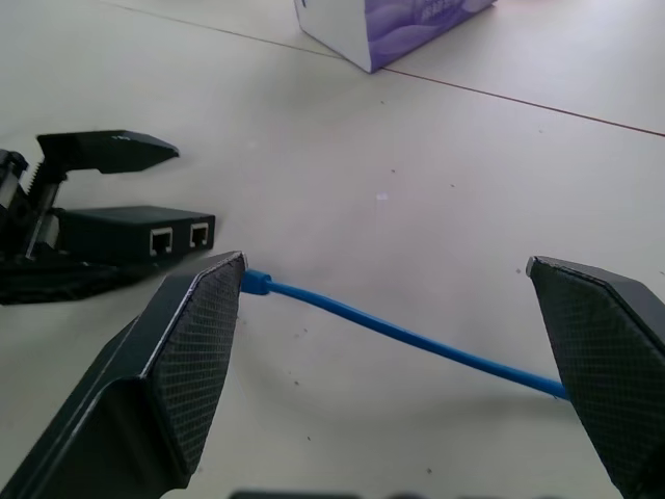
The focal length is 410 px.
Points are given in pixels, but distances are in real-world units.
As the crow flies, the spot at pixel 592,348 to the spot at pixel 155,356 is 3.0 in.
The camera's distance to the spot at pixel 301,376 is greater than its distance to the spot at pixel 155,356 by 4.3 in.
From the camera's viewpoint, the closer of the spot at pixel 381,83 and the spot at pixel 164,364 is the spot at pixel 164,364.
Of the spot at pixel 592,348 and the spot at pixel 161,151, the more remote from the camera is the spot at pixel 161,151.
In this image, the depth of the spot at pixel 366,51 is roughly 10.9 in.
